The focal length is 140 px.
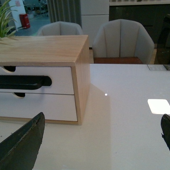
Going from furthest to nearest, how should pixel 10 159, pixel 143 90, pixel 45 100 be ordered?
pixel 143 90 > pixel 45 100 > pixel 10 159

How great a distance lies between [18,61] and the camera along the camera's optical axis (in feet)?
1.15

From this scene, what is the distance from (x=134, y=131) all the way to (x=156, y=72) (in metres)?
0.45

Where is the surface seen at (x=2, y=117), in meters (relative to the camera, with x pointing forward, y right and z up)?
(0.469, -0.271, -0.105)

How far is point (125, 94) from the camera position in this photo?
587 millimetres

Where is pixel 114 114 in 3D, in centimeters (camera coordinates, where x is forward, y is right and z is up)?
(48.4, 10.1, -10.4)

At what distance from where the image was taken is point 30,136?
80 mm

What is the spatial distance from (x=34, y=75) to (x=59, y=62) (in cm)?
7.9

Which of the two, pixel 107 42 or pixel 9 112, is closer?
pixel 9 112

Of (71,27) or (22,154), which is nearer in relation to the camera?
(22,154)

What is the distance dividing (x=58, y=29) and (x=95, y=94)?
82.7 centimetres

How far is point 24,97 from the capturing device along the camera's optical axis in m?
0.40

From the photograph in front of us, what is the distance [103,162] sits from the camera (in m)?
0.35

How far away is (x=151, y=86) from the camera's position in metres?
0.63

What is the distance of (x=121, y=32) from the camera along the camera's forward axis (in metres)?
1.13

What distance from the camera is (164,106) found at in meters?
0.51

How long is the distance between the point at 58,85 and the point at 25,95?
106mm
